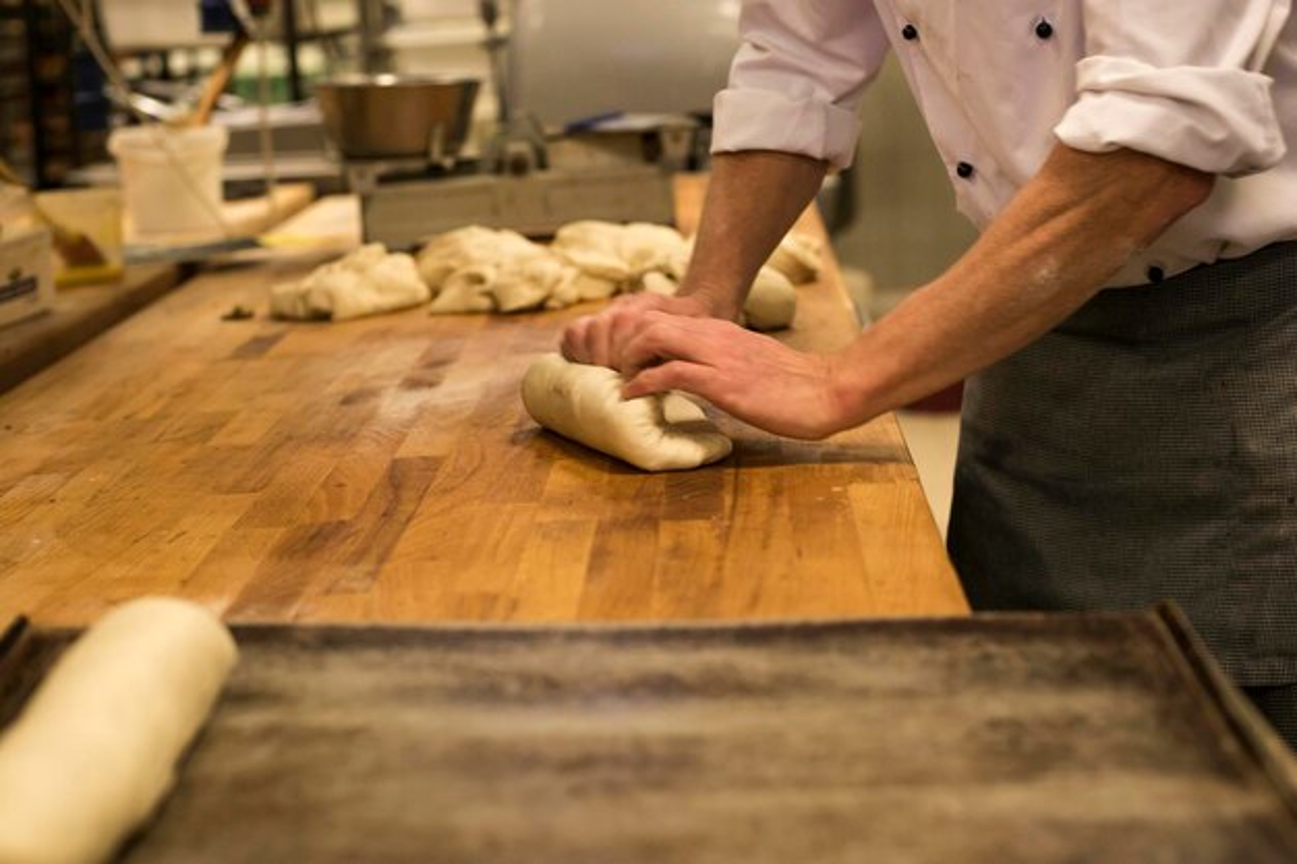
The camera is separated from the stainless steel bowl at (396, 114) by 3.53 metres.
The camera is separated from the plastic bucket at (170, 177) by 3.79 metres.
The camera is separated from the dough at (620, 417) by 2.23 metres.
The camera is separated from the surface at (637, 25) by 4.46 metres.
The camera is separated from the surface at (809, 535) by 2.05 metres.
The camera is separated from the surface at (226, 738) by 1.72 metres.
